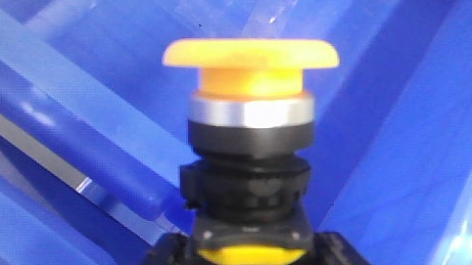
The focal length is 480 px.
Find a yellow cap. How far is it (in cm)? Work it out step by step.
Pixel: (241, 69)
Endpoints: (250, 39), (250, 99)
Span in pixels = 99 - 39 = 60 px
Physical span: about 1.2 cm
Distance = focal length * physical span / span in pixels = 480 * 1.2 / 60 = 9.6 cm
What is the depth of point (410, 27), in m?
0.444
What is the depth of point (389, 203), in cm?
26.9
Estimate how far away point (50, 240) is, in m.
0.167
